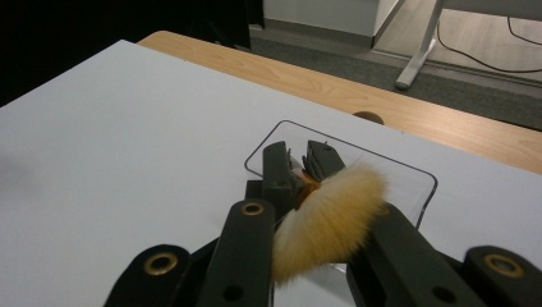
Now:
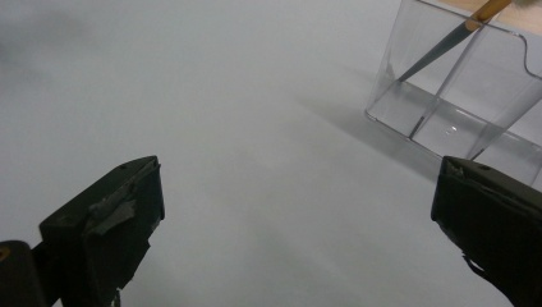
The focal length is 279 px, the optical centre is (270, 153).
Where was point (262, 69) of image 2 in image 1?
[180, 192]
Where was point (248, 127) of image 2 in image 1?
hidden
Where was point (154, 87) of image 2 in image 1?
[88, 222]
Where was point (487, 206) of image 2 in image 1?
on the gripper
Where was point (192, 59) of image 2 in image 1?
[122, 189]
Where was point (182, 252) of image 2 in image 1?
out of view
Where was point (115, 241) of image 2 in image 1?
on the gripper
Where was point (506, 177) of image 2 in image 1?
on the gripper
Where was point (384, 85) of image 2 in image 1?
hidden
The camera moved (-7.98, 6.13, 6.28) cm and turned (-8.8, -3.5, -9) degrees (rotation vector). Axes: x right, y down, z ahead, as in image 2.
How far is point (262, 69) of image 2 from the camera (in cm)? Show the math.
Match in image 1: (180, 192)
Lens distortion: small
Corrected for the turn = (180, 192) rotated by (8.8, 3.5, 9) degrees = (197, 136)
Shift in y = 136 - 69 = 67 px
Pixels from centre = 136 - 153 = -17 px
Depth = (focal length · move down - pixels from centre · move ahead) / shift = (279 · 6.13 - (-17) · 6.28) / 67 = (1710.27 - (-106.76)) / 67 = 1817.03 / 67 = 27.1 cm
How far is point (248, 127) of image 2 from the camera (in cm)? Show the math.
Match in image 1: hidden, so can't triangulate
Estimated depth ≈ 23.6 cm
